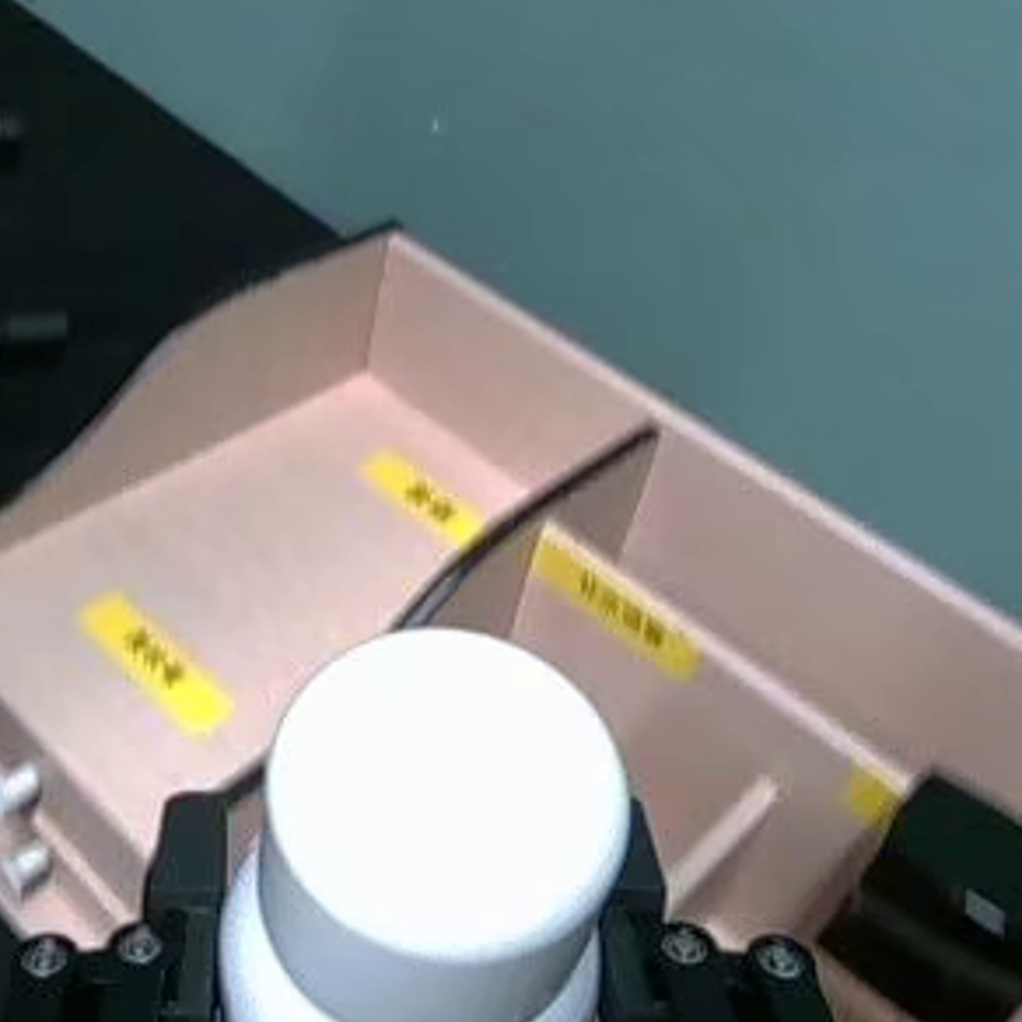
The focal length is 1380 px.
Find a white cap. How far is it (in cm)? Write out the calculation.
Position in the image: (442, 845)
Endpoints: (268, 831), (621, 848)
Size in pixels = sqrt((621 - 268)**2 + (848 - 831)**2) = 353 px
Physical size ~ 3.2 cm
Distance from the camera = focal length * physical size / size in pixels = 1380 * 3.2 / 353 = 12.5 cm
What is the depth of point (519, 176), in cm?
59.7
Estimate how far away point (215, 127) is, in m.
0.754
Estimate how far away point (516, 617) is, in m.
0.370
